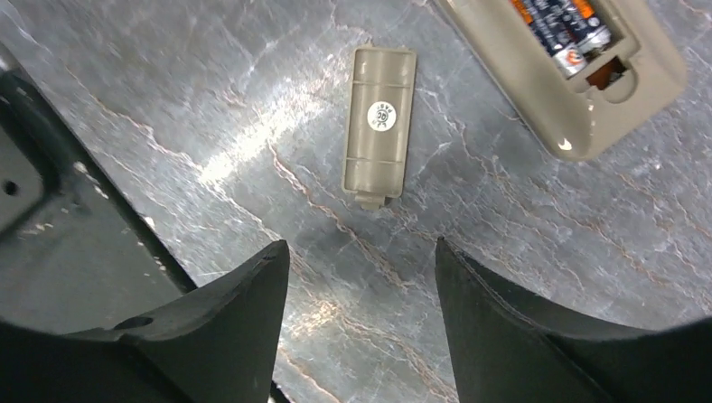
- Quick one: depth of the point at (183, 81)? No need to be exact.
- Roughly 16 cm.
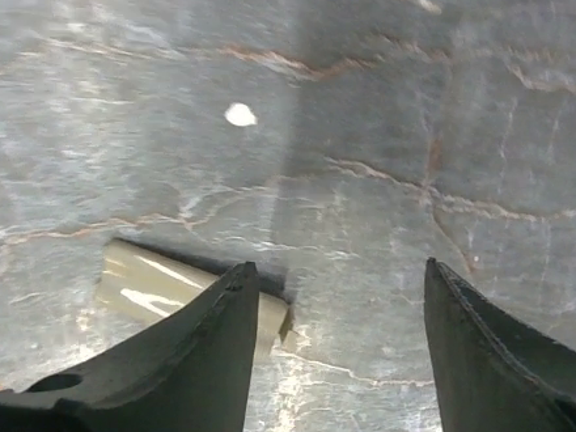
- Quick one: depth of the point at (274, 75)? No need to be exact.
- Roughly 15 cm.
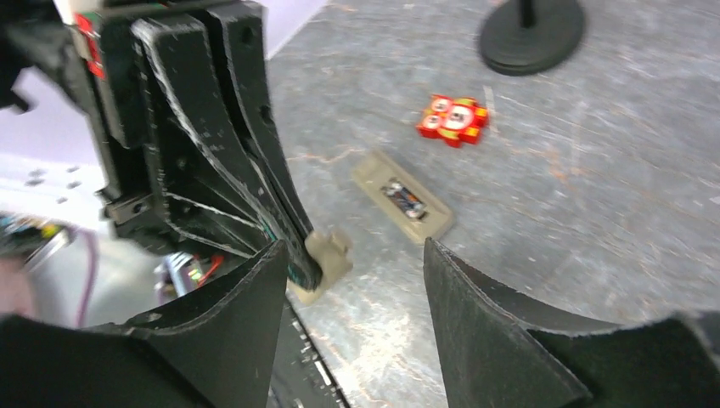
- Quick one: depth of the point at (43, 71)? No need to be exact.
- Roughly 17 cm.
